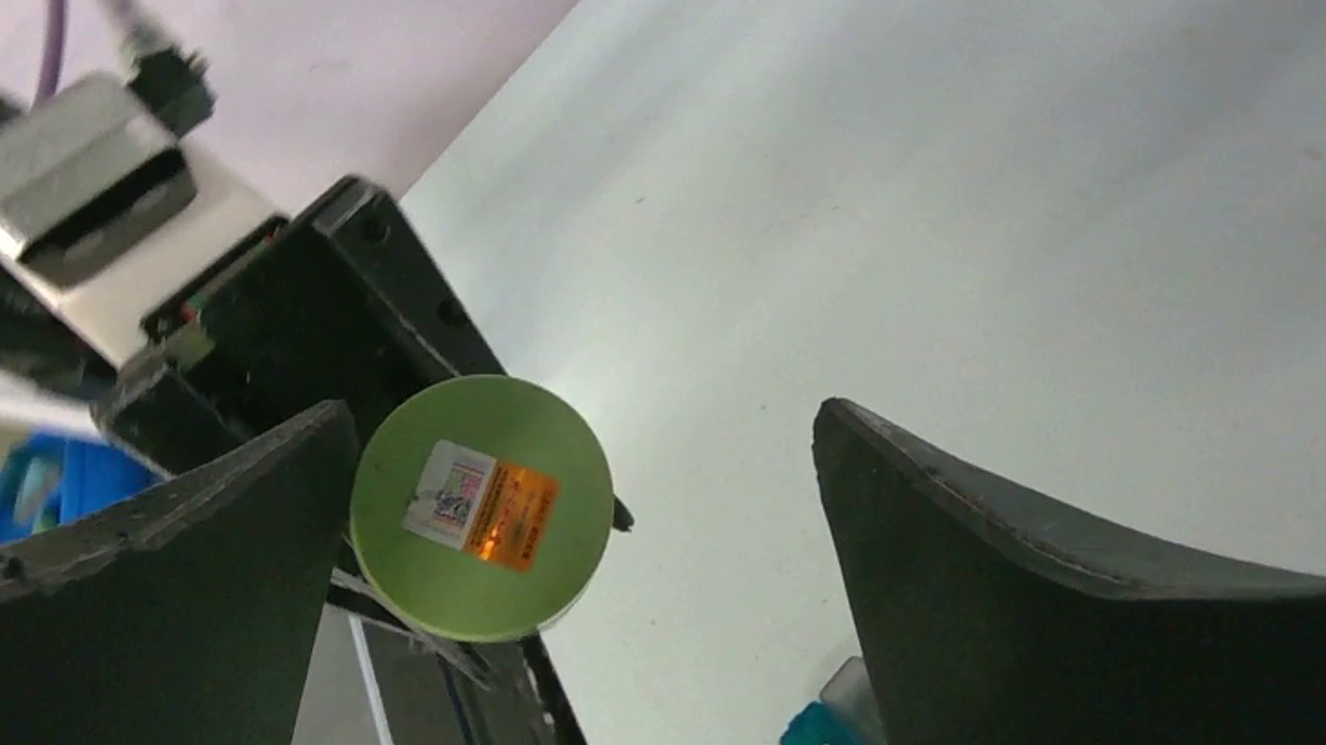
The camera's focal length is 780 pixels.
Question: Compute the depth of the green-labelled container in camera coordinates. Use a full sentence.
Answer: Seen from the camera, the green-labelled container lies at a depth of 14.6 centimeters.

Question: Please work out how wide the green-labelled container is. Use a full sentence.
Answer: Measured across, the green-labelled container comes to 4.8 centimeters.

